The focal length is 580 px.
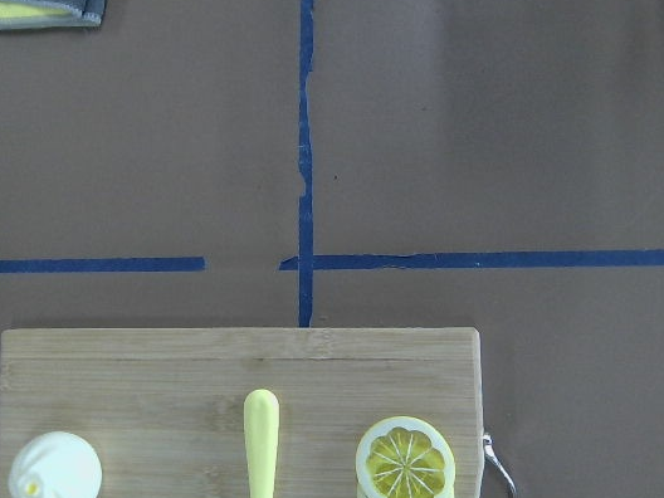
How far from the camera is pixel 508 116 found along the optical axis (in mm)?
374

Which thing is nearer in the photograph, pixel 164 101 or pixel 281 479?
pixel 281 479

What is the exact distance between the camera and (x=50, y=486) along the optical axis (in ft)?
1.20

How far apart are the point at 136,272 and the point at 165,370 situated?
0.07 meters

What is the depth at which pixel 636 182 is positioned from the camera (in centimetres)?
35.8

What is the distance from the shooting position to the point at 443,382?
0.36m

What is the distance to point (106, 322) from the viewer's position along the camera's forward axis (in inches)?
16.52

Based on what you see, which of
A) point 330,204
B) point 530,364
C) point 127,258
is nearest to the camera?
point 530,364

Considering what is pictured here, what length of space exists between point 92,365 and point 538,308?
298mm

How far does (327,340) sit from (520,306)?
4.85 inches

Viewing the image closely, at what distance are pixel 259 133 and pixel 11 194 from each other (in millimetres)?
198

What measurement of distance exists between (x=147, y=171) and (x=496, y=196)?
244 mm

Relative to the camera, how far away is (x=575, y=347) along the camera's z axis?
0.36 metres

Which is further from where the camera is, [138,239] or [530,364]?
[138,239]

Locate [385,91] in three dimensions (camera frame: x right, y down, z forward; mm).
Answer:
(36, -107, 390)

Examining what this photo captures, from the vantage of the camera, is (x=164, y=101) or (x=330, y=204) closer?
(x=330, y=204)

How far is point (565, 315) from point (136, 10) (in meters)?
0.37

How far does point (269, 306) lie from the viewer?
397 millimetres

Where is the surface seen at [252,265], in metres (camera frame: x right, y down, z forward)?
(-0.055, 0.012, 0.401)

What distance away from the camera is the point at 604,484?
1.160 ft

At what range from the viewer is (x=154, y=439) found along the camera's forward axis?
0.39 metres

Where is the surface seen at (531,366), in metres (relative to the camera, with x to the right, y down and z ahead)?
(0.124, 0.073, 0.364)

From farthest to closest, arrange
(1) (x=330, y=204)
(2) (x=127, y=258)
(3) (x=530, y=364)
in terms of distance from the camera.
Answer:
(2) (x=127, y=258), (1) (x=330, y=204), (3) (x=530, y=364)
